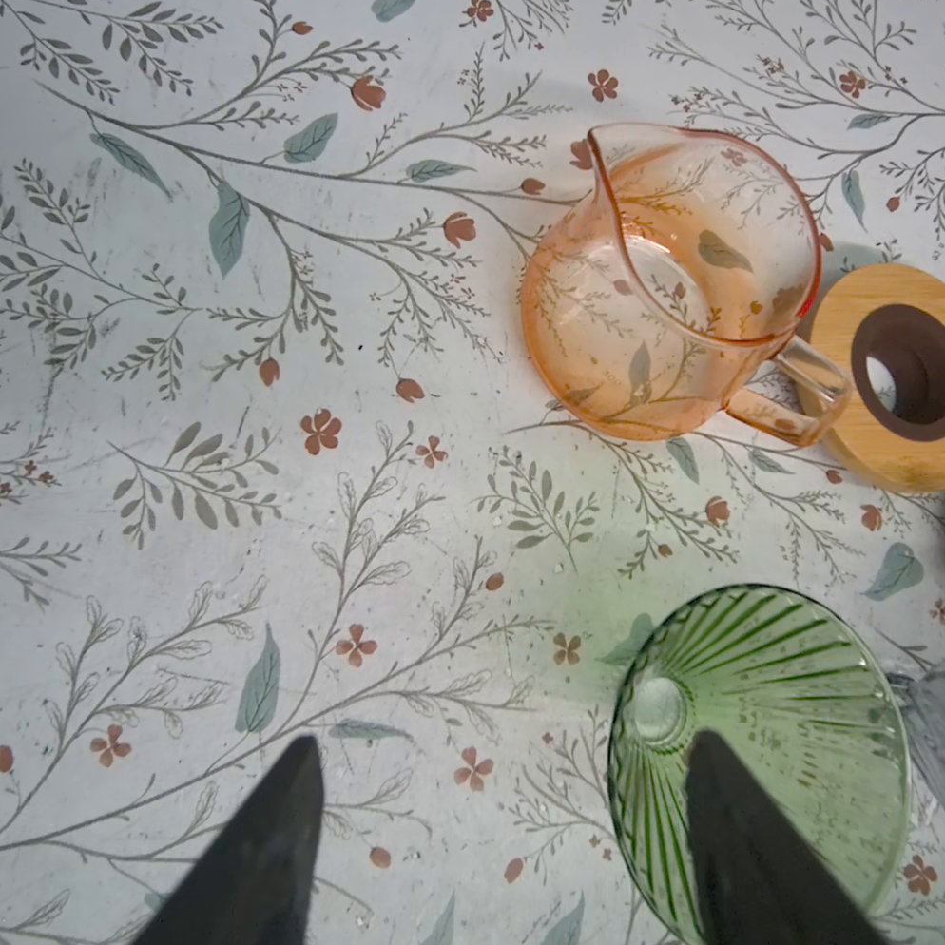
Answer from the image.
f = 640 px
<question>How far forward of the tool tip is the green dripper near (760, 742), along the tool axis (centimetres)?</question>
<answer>9.6 centimeters</answer>
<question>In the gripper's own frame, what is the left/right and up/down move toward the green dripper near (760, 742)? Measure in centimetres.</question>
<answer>right by 9.6 centimeters; down by 12.1 centimeters</answer>
